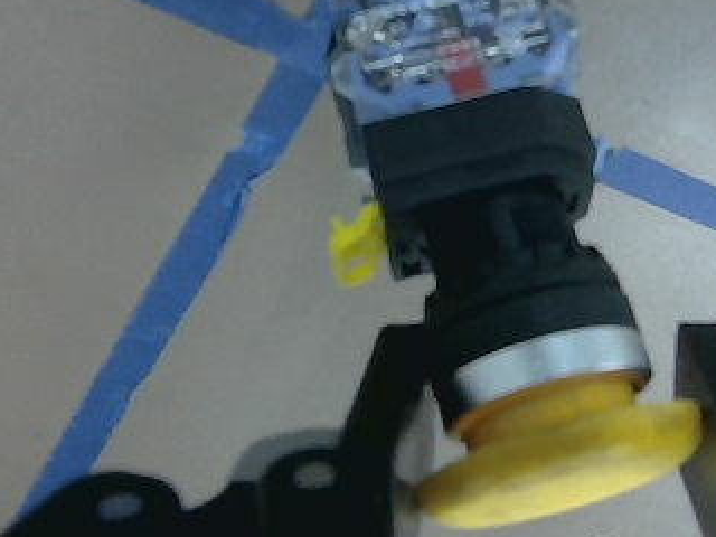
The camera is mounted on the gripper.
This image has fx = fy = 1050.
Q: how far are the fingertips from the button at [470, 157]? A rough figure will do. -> 0.04m.
